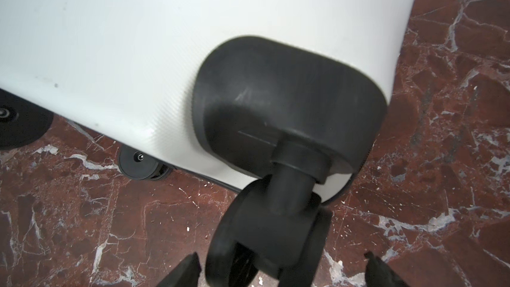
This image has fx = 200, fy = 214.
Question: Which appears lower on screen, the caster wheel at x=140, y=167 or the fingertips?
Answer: In the picture, the fingertips appear lower than the caster wheel at x=140, y=167.

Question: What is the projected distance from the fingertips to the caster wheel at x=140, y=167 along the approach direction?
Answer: 0.166 metres from the fingertips.

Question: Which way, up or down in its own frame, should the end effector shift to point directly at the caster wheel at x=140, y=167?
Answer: You'd move down.

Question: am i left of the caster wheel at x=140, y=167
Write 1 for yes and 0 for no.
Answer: 0

